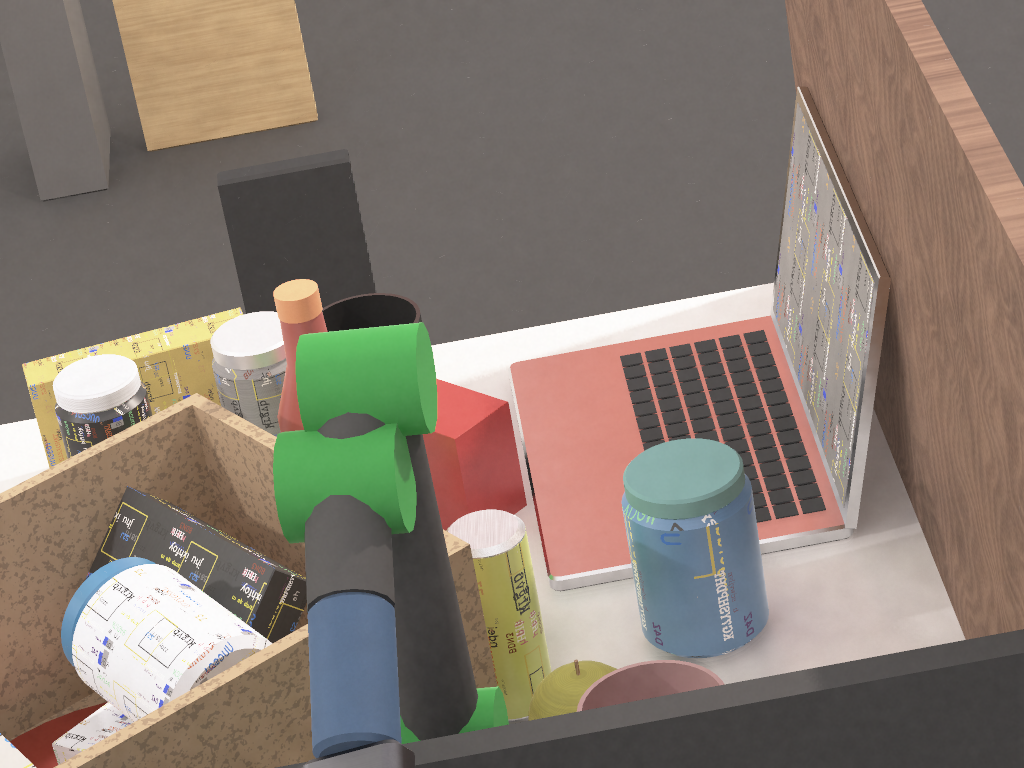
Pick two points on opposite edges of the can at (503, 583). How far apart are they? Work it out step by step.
Physical span ~ 12.0 cm
Endpoints: (480, 511), (537, 685)
Apparent span = sqrt((537 - 480)**2 + (685 - 511)**2) = 183 px
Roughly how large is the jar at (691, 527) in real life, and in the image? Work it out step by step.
Physical span ~ 14.2 cm
Endpoints: (678, 440), (711, 656)
Apparent span = sqrt((711 - 678)**2 + (656 - 440)**2) = 219 px
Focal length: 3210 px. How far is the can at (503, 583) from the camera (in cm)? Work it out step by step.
Depth = focal length * physical span / apparent span = 3210 * 12.0 / 183 = 210.5 cm
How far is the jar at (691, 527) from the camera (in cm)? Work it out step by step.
Depth = focal length * physical span / apparent span = 3210 * 14.2 / 219 = 208.1 cm
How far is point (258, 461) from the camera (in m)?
2.10
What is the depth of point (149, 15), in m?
4.73
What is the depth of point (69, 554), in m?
2.12
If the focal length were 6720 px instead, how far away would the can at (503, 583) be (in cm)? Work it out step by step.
Depth = focal length * physical span / apparent span = 6720 * 12.0 / 183 = 440.7 cm
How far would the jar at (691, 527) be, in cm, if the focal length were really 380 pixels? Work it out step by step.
Depth = focal length * physical span / apparent span = 380 * 14.2 / 219 = 24.6 cm
